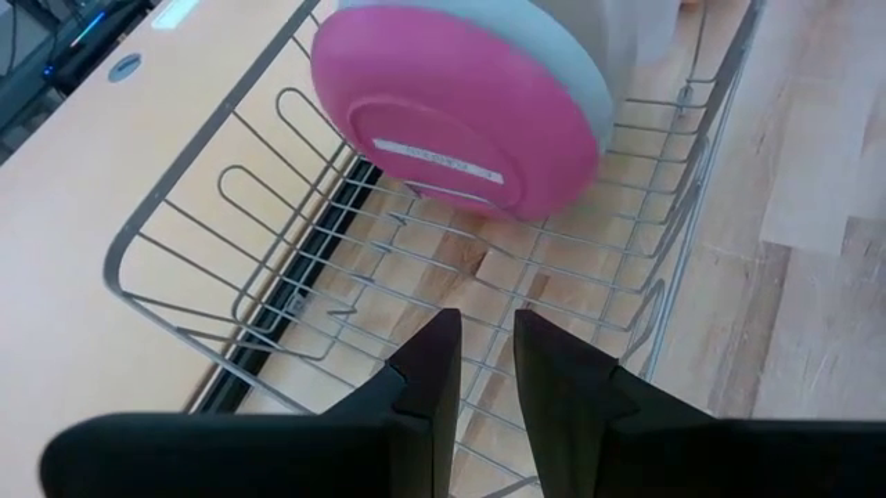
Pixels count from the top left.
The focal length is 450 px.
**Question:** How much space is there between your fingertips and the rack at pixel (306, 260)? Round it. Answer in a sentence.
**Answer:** That's about 0.32 m.

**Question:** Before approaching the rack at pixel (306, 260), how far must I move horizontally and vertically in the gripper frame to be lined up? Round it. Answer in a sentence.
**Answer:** Go 0.14 m left and 0.09 m down.

